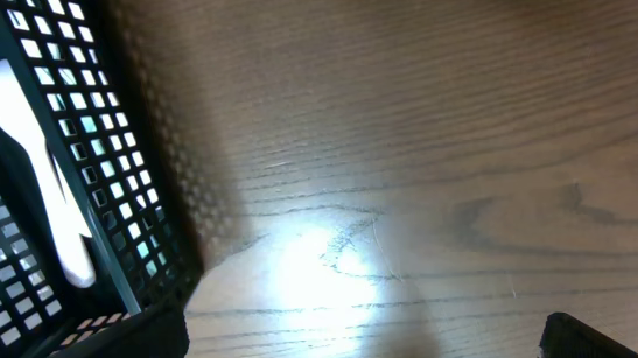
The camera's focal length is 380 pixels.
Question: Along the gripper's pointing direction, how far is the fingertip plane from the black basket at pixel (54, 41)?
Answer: Still 0.127 metres.

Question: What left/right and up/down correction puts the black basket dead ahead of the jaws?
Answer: Adjust 0.152 metres left and 0.065 metres up.

